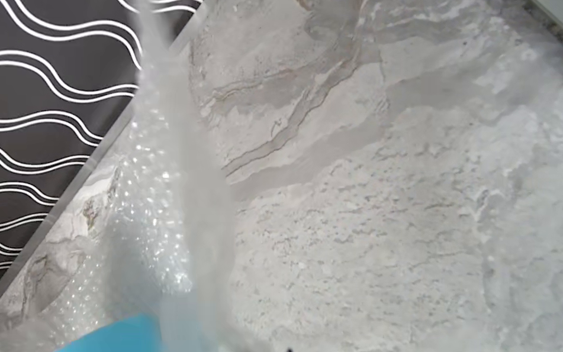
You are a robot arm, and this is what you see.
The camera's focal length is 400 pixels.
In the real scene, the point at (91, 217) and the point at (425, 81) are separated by 0.25 meters, point to point.
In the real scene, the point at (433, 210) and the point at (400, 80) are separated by 0.05 meters, point to point.
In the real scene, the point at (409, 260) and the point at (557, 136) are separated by 0.07 meters, point to point.
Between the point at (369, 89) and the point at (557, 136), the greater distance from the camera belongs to the point at (369, 89).
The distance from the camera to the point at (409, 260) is 0.17 meters.
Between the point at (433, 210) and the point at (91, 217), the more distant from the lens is the point at (91, 217).
